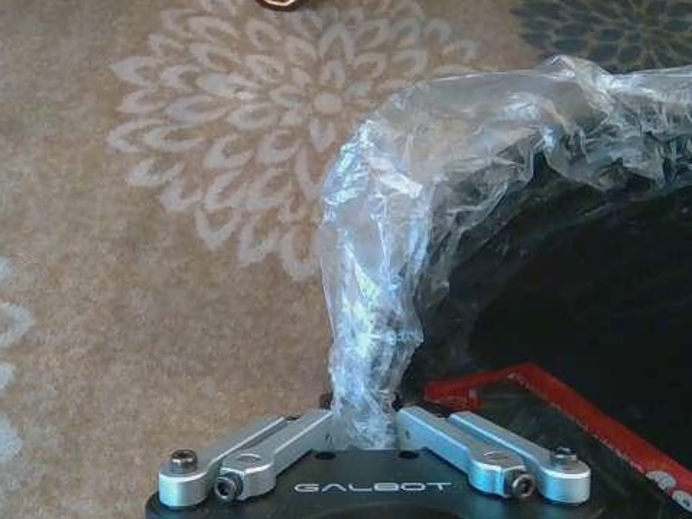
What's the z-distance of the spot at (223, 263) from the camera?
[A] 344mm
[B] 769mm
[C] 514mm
[C] 514mm
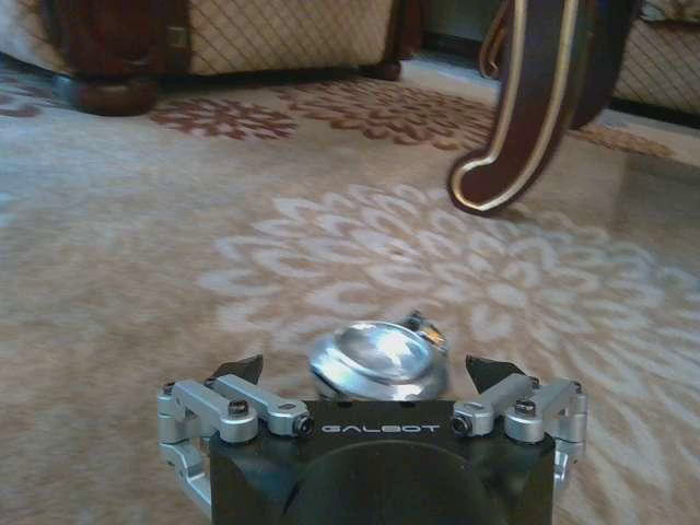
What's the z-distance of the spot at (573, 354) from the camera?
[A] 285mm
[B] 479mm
[A] 285mm
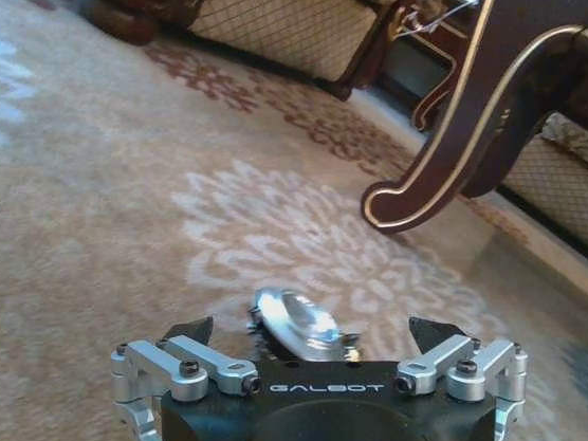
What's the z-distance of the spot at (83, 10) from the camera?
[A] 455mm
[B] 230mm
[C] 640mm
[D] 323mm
[C] 640mm
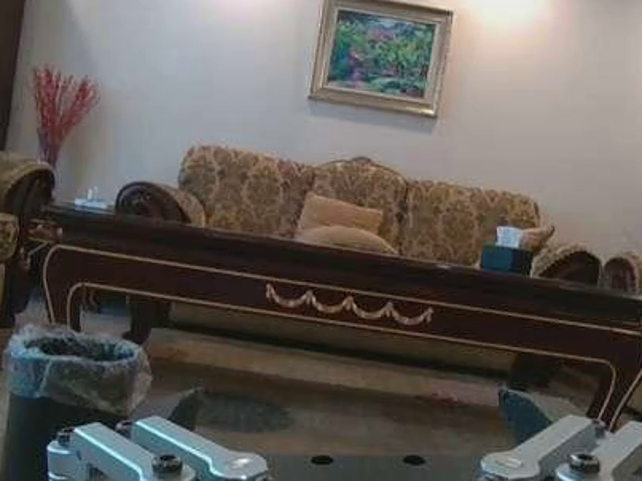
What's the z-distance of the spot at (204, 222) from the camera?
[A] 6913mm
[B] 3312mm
[B] 3312mm
